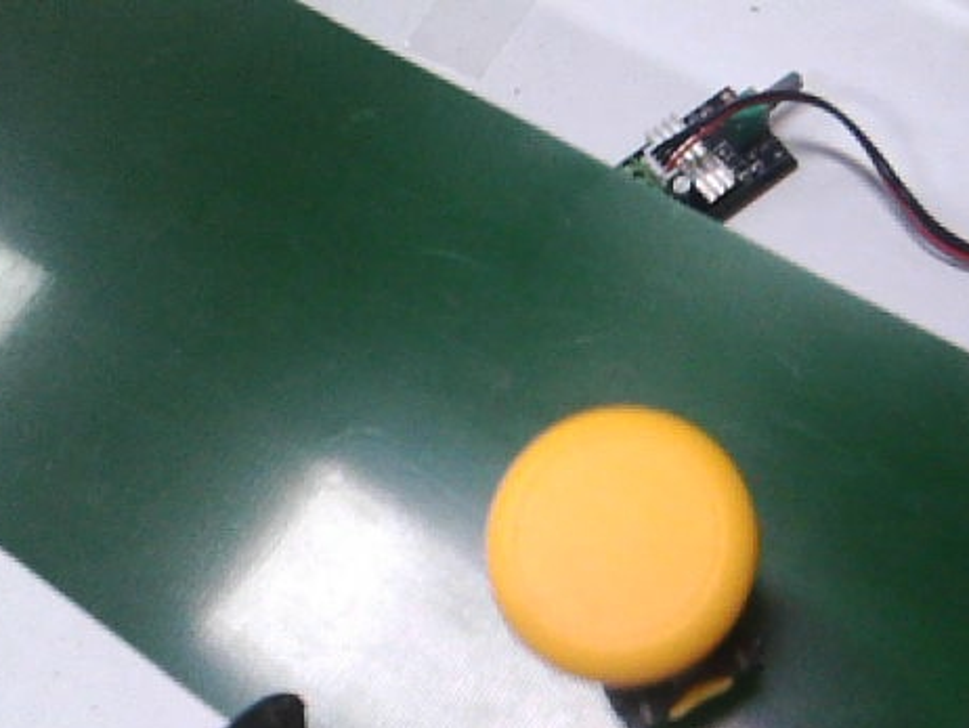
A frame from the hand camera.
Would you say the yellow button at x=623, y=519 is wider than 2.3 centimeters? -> Yes
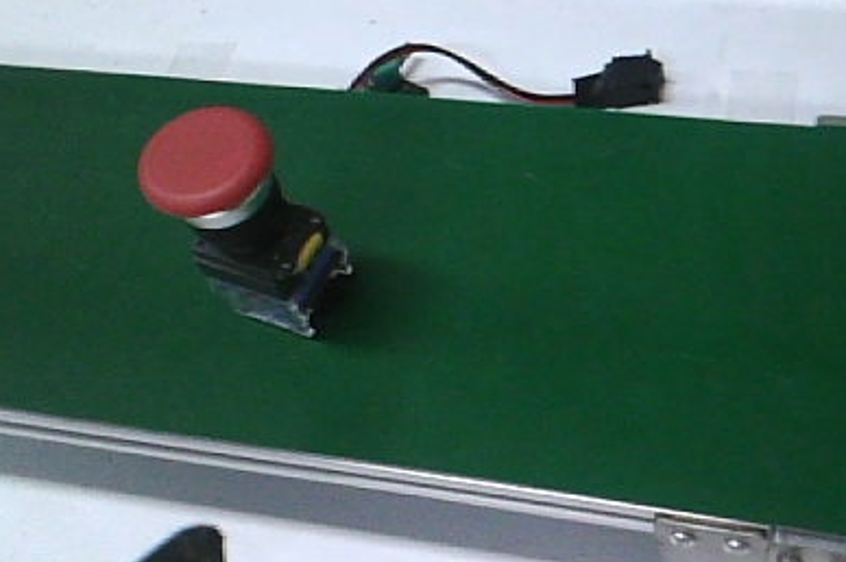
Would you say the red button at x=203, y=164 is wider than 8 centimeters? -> No
